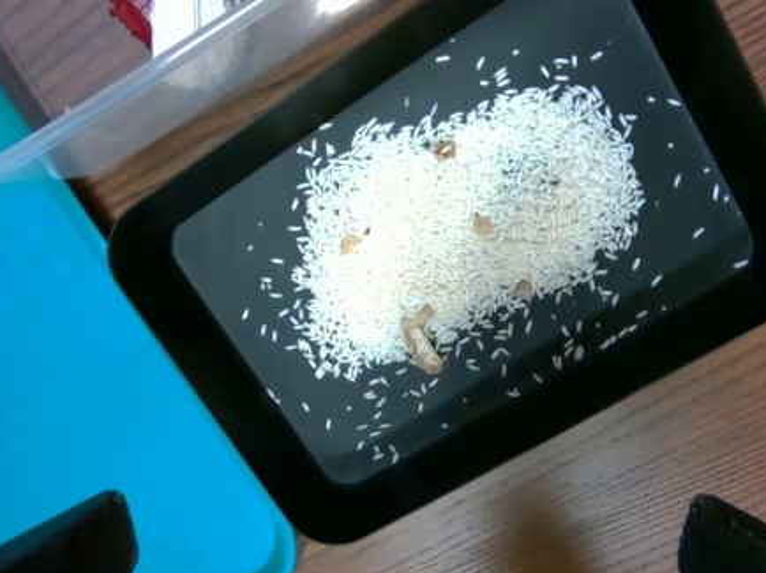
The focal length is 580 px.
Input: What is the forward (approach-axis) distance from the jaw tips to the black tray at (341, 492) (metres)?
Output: 0.173
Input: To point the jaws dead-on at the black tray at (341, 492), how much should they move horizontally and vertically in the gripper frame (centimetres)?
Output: 3.6 left, then 14.8 down
